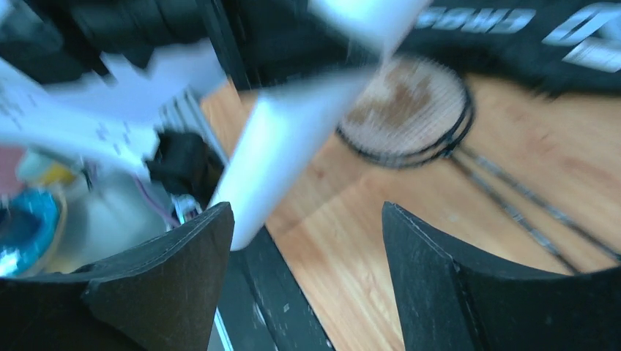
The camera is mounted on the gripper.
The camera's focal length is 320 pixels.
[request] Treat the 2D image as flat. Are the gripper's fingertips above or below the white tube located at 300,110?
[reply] In the 2D image, the gripper's fingertips are below the white tube located at 300,110.
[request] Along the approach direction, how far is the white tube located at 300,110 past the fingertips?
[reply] Estimated 9.4 cm.
